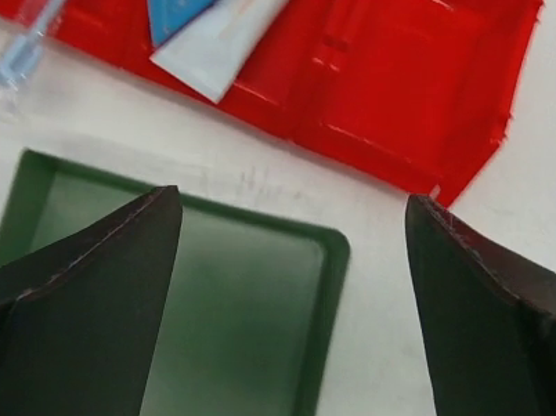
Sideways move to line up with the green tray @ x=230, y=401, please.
left: 0.045 meters
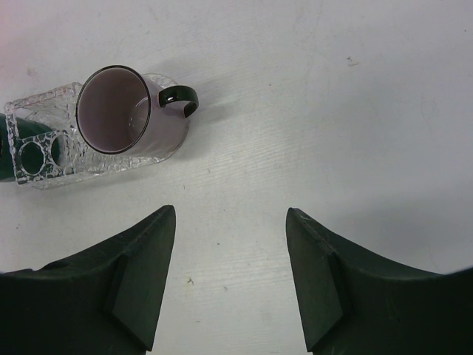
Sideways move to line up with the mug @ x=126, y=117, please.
left: 0.132 meters
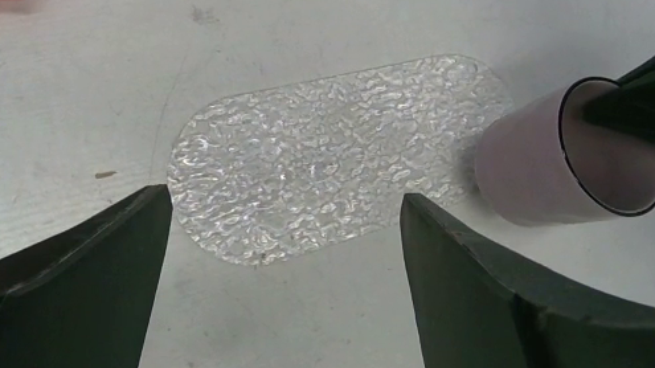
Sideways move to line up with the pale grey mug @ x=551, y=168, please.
right: 0.153 meters
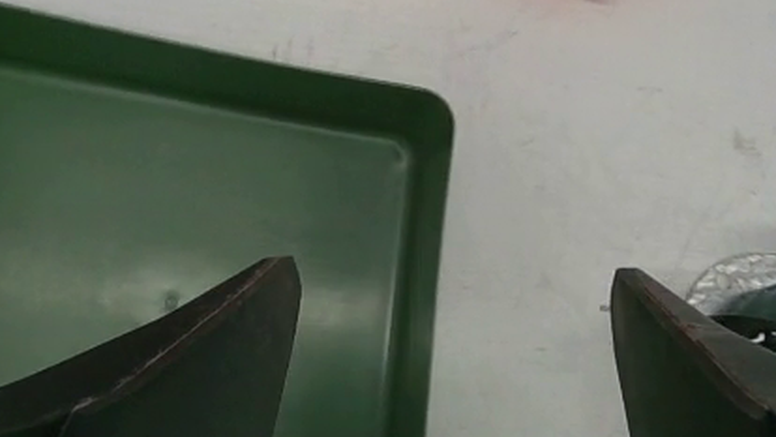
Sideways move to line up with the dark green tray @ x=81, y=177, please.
left: 0.158 meters
